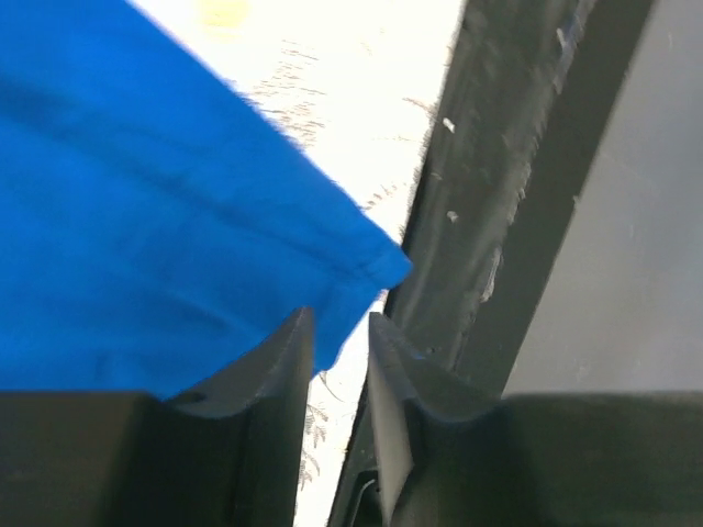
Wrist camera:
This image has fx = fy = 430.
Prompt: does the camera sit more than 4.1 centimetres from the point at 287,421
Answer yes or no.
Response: yes

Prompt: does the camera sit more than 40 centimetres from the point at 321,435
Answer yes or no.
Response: no

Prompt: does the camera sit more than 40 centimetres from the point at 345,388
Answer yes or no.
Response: no

